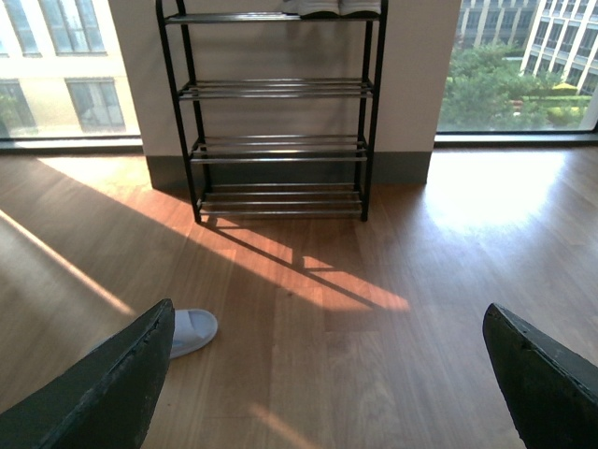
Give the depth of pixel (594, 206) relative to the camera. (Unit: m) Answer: about 1.164 m
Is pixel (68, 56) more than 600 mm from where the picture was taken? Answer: yep
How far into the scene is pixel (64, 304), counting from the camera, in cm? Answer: about 82.1 cm
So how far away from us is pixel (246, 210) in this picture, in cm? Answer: about 116.3 cm
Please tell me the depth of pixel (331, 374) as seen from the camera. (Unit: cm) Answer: about 68.0 cm
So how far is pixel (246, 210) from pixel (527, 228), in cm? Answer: about 83.0 cm
